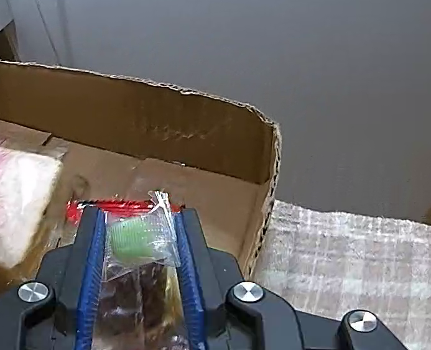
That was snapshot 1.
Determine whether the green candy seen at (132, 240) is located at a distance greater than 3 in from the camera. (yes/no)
Yes.
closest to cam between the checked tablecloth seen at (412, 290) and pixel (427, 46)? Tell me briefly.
Closer: the checked tablecloth seen at (412, 290)
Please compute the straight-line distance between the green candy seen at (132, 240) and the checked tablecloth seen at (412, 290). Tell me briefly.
roughly 7.0 in
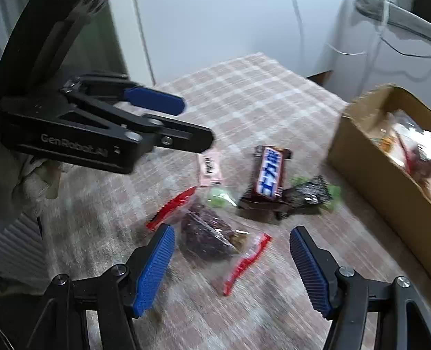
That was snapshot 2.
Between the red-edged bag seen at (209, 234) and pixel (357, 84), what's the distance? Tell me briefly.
roughly 28.7 in
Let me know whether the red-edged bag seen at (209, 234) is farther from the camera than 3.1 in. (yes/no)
Yes.
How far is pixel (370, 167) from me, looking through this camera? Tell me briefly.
Depth: 5.8 in.
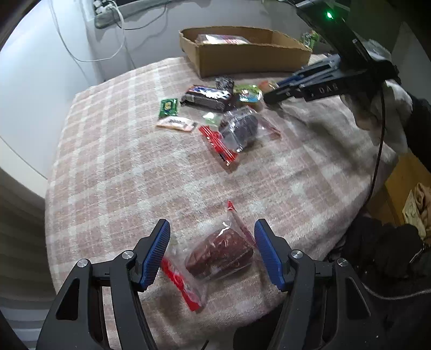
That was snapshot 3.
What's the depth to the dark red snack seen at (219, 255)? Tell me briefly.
Maybe 4.3 in.
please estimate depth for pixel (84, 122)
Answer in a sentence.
I'd say 8.2 in.
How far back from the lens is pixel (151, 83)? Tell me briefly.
9.7 in, roughly.
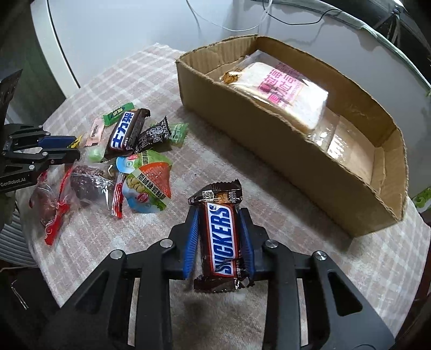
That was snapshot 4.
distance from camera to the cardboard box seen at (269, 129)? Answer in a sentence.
It's about 4.4 in away.
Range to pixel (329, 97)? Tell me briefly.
Roughly 7.4 in.
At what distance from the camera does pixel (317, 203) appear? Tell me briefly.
Somewhere near 5.1 in.
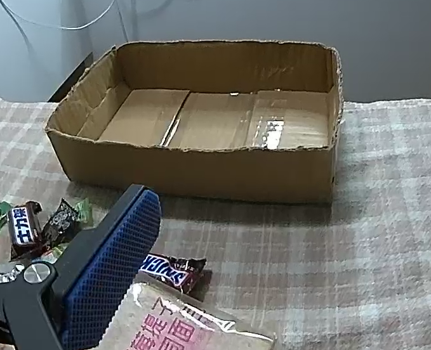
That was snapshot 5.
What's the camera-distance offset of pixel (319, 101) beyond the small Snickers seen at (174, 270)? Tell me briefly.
4.8 in behind.
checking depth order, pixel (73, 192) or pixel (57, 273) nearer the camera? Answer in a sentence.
Pretty sure it's pixel (57, 273).
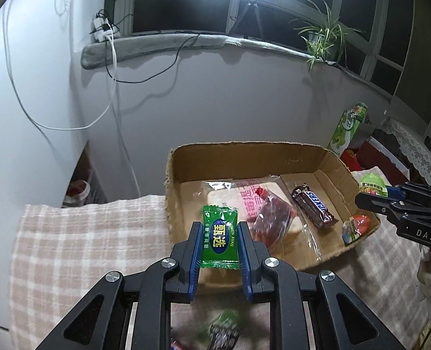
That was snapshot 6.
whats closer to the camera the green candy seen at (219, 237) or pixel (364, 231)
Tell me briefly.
The green candy seen at (219, 237), it seems.
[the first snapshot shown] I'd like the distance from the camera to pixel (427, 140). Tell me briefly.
About 26.3 in from the camera.
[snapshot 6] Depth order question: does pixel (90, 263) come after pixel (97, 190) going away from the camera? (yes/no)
No.
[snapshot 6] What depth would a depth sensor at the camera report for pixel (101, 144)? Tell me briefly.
Around 22.6 in.
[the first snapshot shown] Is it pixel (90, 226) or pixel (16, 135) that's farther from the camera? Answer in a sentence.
Pixel (16, 135) sits farther back.
